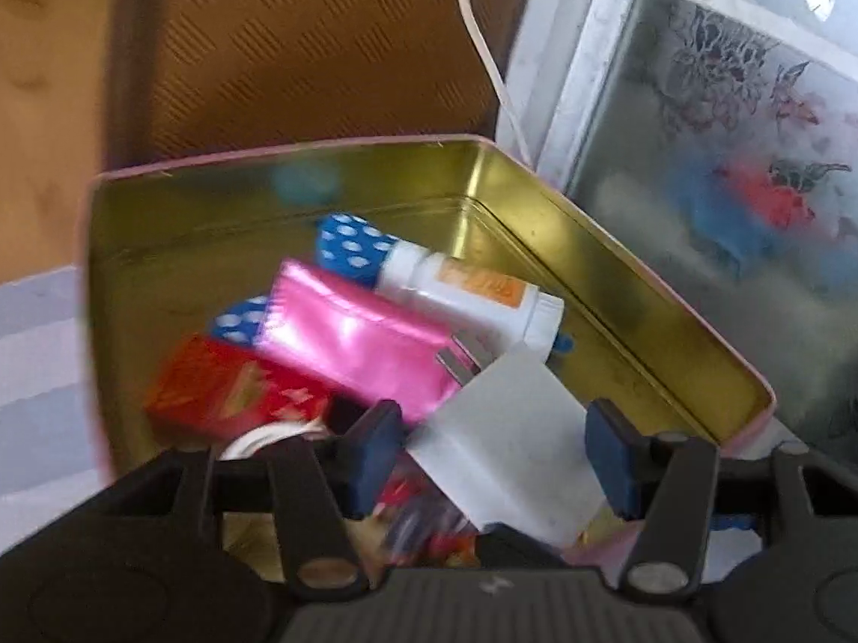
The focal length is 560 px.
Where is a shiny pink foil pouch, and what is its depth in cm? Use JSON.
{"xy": [327, 325], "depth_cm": 24.6}
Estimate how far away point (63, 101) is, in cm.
26.1
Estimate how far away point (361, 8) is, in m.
0.361
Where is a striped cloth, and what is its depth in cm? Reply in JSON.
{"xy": [28, 373], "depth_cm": 22.9}
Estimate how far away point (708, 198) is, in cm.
49.6
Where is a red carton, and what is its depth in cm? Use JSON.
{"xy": [215, 390], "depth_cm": 23.1}
